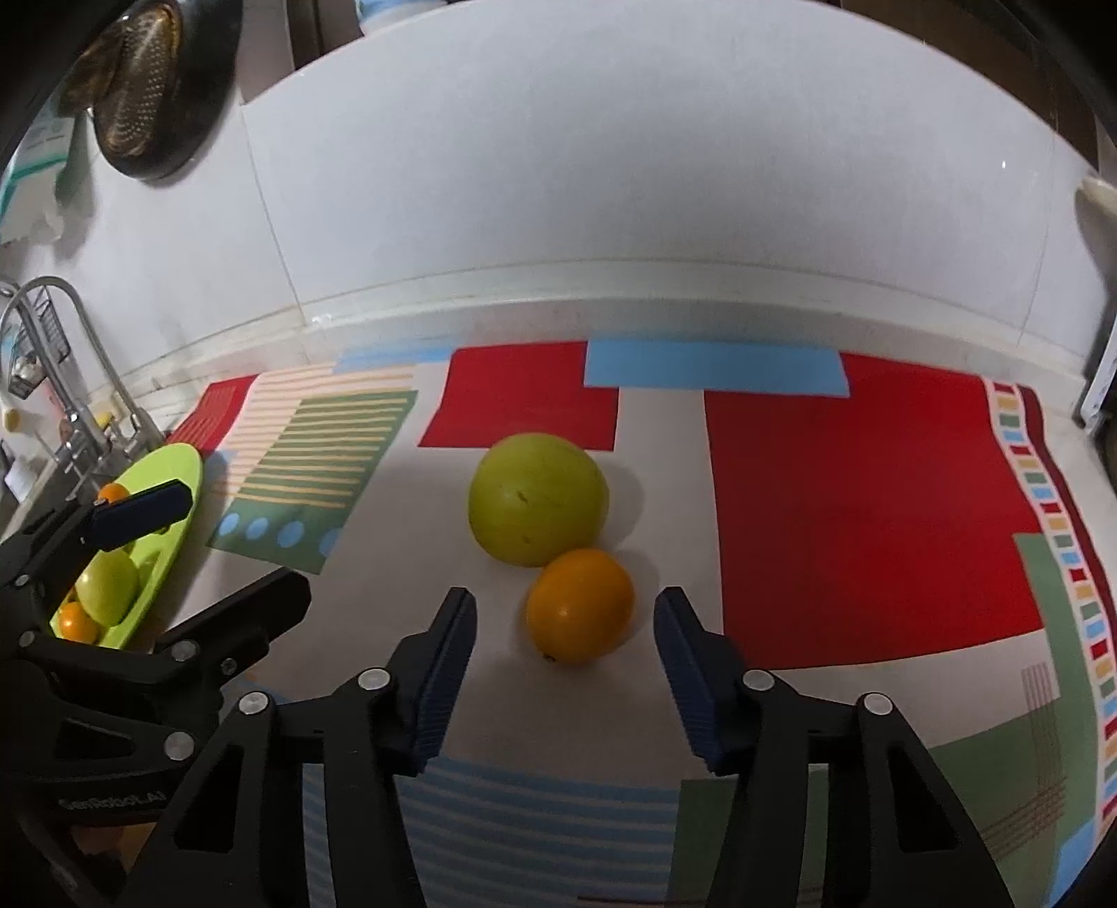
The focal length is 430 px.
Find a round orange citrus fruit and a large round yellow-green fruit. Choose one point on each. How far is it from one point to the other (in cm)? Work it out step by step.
Round orange citrus fruit: at (579, 603), depth ≈ 12.4 cm
Large round yellow-green fruit: at (537, 489), depth ≈ 13.7 cm
Difference across the image ≈ 3.6 cm
Depth difference = 13.7 − 12.4 = 1.3 cm
Distance = √(difference across the image² + depth difference²) = √(3.6² + 1.3²) = 3.8 cm
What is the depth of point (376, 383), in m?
0.271
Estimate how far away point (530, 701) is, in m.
0.129
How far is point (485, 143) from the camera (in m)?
0.190
